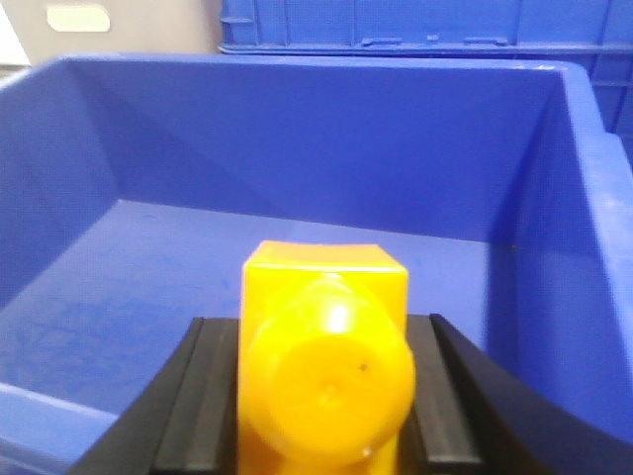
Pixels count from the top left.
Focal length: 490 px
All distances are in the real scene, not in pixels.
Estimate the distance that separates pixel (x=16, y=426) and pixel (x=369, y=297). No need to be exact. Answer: 5 in.
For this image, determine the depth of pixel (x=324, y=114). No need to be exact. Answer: 17 in.
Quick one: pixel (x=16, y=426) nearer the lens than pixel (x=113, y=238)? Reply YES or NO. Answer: YES.
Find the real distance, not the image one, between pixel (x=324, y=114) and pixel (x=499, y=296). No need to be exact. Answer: 9 in.
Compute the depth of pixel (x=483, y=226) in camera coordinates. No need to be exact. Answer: 18 in.
